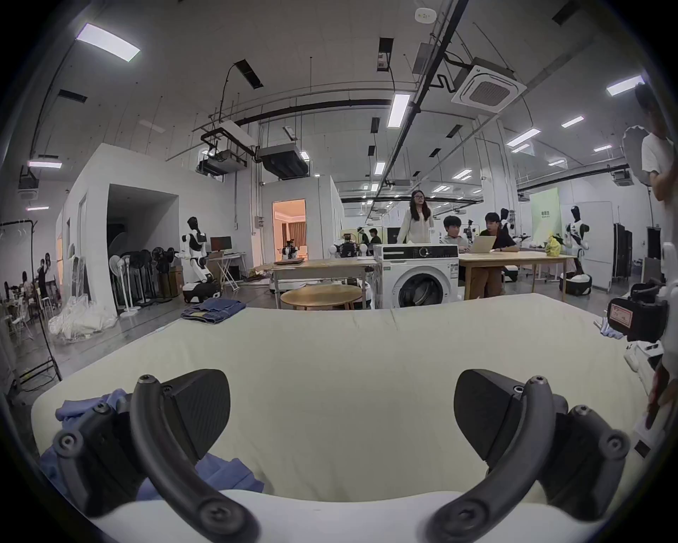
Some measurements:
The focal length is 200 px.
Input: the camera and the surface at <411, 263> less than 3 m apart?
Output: yes
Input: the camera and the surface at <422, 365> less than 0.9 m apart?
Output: yes
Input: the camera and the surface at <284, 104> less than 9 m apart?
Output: yes
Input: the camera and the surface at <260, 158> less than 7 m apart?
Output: yes
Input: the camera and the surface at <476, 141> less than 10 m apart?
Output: yes
